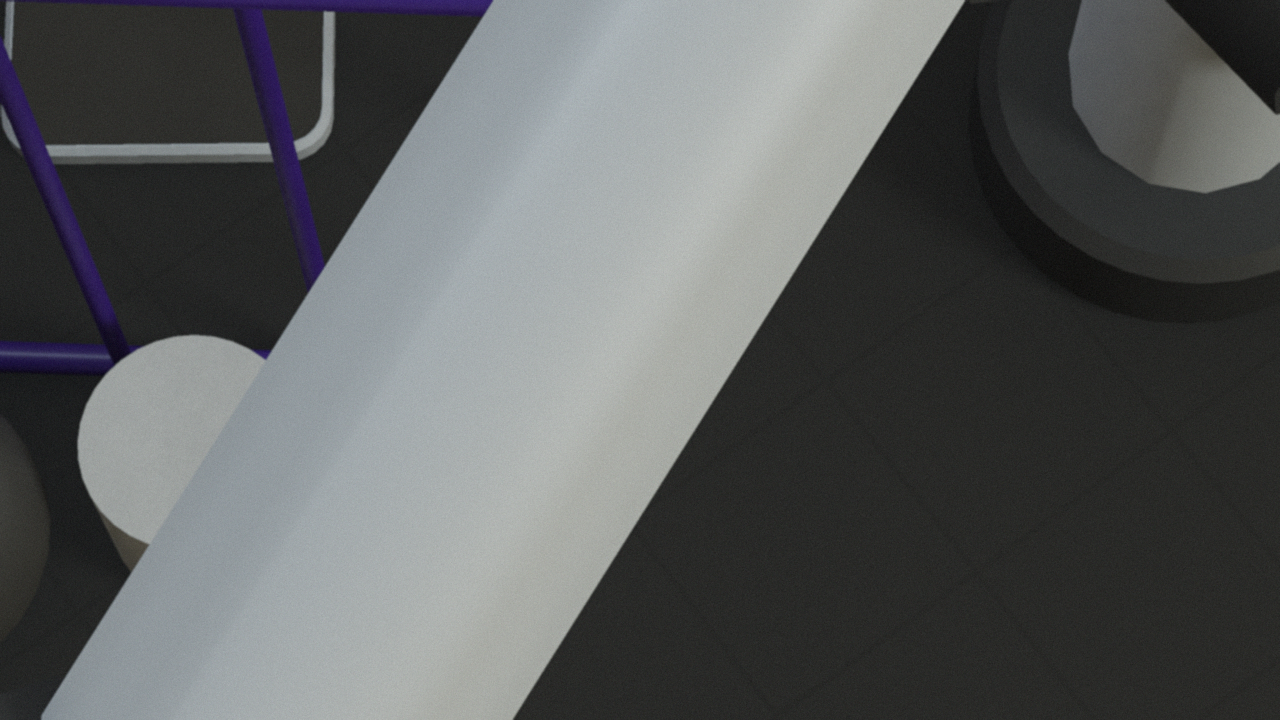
Prompt: Estimate depth: the surface at (76,650).
Response: Approx. 0.854 meters.

Prompt: Between the surface at (476,425) and the surface at (974,153), how far is it?
Response: Approx. 0.387 meters.

Prompt: The surface at (295,103) is how far from the camera?
Response: Approx. 0.886 meters.

Prompt: How far is the surface at (968,483) from me, looking through this camera?
Response: Approx. 0.865 meters.

Prompt: depth from camera for the surface at (476,425)
Response: Approx. 0.509 meters.

Prompt: Could you tell me how far apart the surface at (76,650) and the surface at (968,483) really are?
Response: Approx. 0.200 meters.

Prompt: What's the 3D distance the surface at (1094,111) to the surface at (825,518)?
Response: Approx. 0.107 meters.

